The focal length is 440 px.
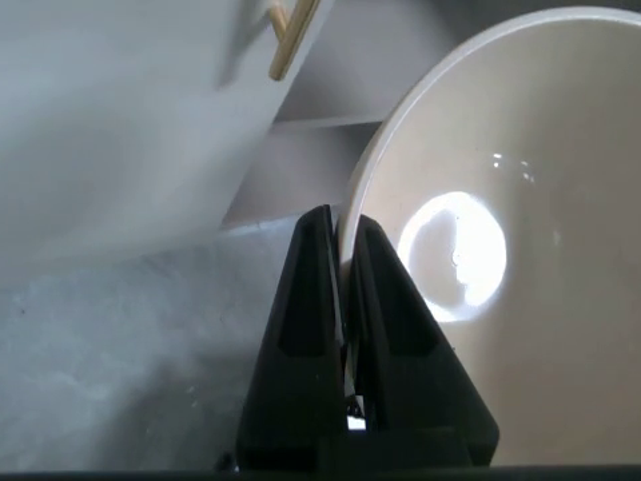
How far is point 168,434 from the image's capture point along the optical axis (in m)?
0.662

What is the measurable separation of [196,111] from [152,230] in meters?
0.262

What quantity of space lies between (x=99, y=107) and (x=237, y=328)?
1.781ft

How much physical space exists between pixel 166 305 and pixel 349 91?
1.532 feet

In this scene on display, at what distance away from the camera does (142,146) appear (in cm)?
34.6

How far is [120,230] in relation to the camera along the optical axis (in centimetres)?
50.6

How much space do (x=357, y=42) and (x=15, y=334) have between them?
2.011 feet

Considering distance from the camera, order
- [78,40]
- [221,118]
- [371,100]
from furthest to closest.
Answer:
1. [371,100]
2. [221,118]
3. [78,40]

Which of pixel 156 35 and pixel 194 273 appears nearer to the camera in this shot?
pixel 156 35

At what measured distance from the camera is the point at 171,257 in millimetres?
757

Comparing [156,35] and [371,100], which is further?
[371,100]

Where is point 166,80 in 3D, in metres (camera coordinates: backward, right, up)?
(-0.277, -0.099, 0.102)

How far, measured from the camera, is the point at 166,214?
0.508 m

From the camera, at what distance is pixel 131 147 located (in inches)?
13.47

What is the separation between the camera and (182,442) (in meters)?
0.666

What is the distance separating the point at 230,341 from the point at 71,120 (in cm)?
53.3

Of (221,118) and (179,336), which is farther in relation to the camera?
(179,336)

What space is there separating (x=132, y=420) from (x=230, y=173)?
43.4 centimetres

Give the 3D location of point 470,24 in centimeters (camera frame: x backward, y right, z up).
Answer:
(-60.3, 20.4, 29.4)

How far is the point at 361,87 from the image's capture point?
0.484 metres

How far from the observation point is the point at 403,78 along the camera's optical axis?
0.519 m

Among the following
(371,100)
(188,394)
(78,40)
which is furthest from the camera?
(188,394)

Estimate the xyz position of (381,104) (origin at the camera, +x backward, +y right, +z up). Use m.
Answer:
(-0.493, 0.067, 0.151)
